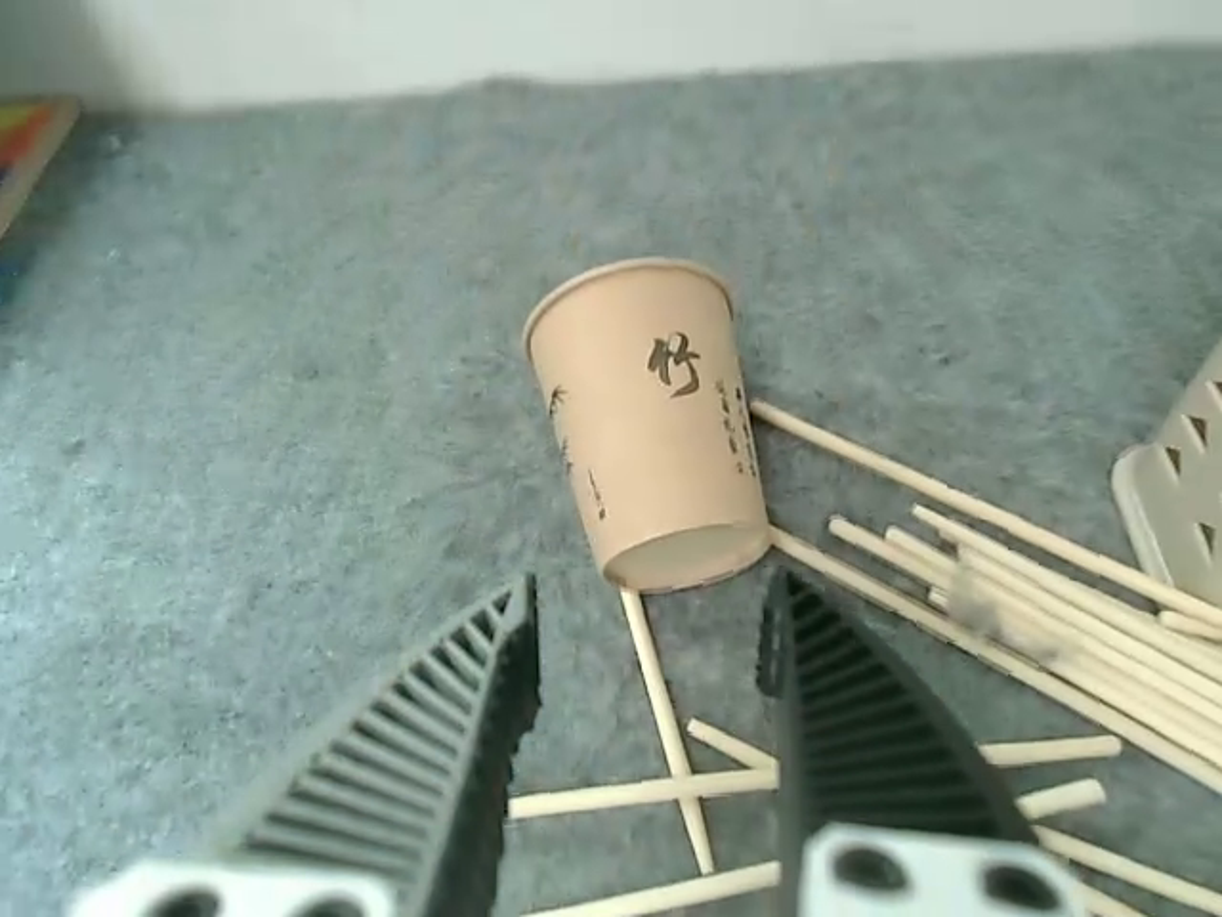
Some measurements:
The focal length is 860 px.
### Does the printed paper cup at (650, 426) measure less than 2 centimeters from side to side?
no

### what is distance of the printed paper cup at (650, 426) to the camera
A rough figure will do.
25 centimeters

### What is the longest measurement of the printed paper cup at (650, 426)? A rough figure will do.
10 centimeters

